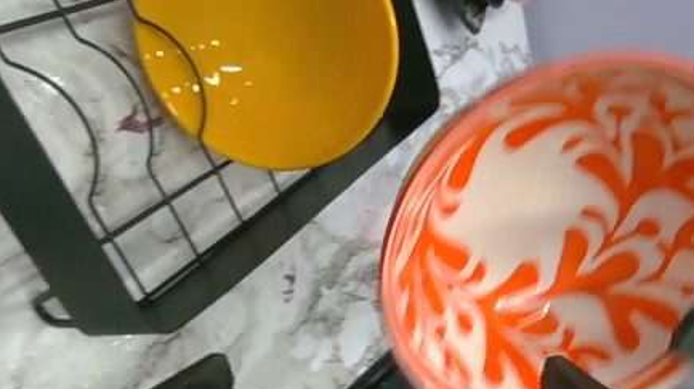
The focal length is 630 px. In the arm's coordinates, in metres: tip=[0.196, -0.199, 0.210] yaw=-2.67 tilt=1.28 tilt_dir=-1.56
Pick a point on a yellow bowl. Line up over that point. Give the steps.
Yellow bowl: pixel (270, 28)
Where the gripper would land: (5, 376)
Error right in the picture ≈ 0.072 m
Error up in the picture ≈ 0.168 m
Picture right, in the arm's axes = (cos(yaw), sin(yaw)) = (cos(-2.67), sin(-2.67)) = (-0.891, -0.454)
Picture up, in the arm's axes = (-sin(yaw), cos(yaw)) = (0.454, -0.891)
Move = error right × picture right + error up × picture up = 0.072 × (-0.891, -0.454) + 0.168 × (0.454, -0.891) = (0.012, -0.182) m
Target = tip + move = (0.196, -0.199) + (0.012, -0.182) = (0.208, -0.381) m
Length of the move = √(0.012² + (-0.182)²) = 0.182 m
Lined up before the move (within 0.02 m)? 0.182 ≥ 0.02, so no
